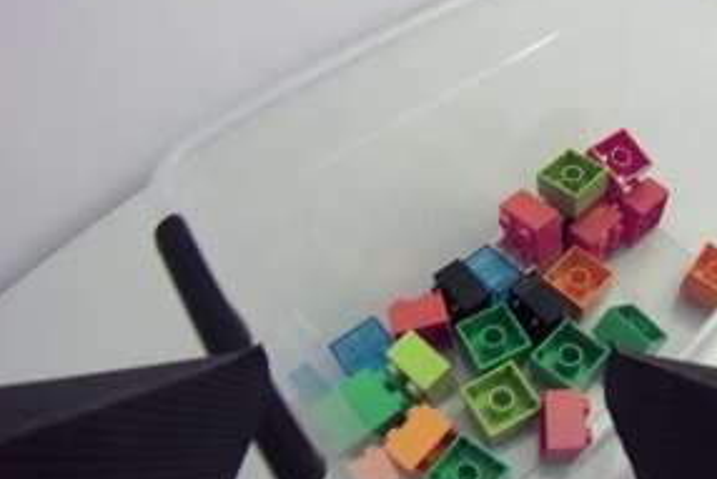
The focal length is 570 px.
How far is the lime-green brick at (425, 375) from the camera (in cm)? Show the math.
Actual span ≈ 4.2 cm
Endpoints: (393, 343), (448, 398)
Span in pixels = √((448 - 393)² + (398 - 343)²) = 78 px
Depth = focal length × actual span / span in pixels = 570 × 4.2 / 78 = 30.7 cm
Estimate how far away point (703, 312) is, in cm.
32.2
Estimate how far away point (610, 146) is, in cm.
34.9
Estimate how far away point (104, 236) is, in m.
0.425
